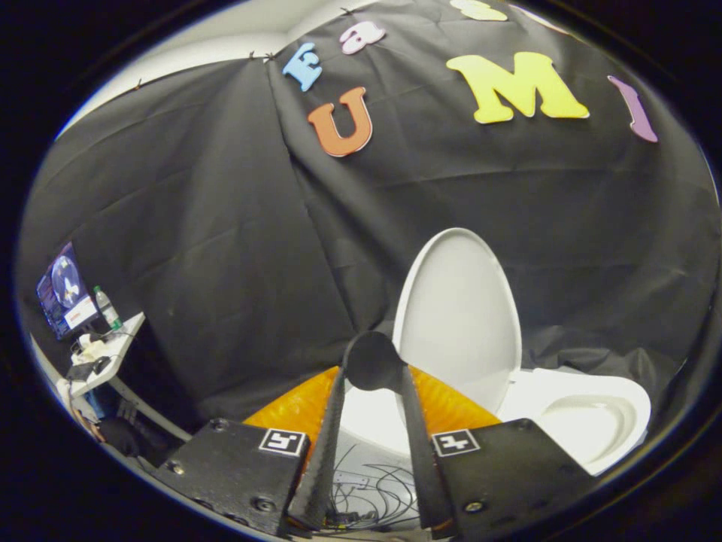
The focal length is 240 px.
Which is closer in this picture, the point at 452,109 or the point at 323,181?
the point at 452,109

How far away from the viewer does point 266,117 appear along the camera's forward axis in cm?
88.0

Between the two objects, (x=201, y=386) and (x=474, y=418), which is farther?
(x=201, y=386)

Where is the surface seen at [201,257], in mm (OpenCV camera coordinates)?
(-679, -66, 861)

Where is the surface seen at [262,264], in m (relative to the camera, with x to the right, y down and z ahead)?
(-0.452, -0.035, 1.052)

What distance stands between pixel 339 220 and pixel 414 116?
0.685m

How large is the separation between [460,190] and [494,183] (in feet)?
0.438

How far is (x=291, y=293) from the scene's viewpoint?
3.798 feet

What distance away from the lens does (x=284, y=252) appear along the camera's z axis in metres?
1.112

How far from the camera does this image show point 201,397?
2.803ft

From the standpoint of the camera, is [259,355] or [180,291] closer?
[180,291]

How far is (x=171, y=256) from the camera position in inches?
30.28

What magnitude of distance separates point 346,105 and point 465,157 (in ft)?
1.870

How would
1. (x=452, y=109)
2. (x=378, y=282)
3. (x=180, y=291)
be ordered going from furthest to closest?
(x=378, y=282)
(x=180, y=291)
(x=452, y=109)

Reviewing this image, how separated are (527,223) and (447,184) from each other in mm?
334

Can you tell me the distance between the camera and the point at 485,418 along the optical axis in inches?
2.79

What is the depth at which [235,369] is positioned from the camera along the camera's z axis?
38.87 inches

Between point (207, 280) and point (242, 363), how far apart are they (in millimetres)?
494

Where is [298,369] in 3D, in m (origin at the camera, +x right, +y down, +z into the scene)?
(-0.352, 0.615, 1.193)

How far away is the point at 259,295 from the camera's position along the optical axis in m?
1.057

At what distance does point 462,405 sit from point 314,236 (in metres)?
1.170

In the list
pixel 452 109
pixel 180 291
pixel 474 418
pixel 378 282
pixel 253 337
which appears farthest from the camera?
pixel 378 282

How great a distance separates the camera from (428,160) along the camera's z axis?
77.9 cm
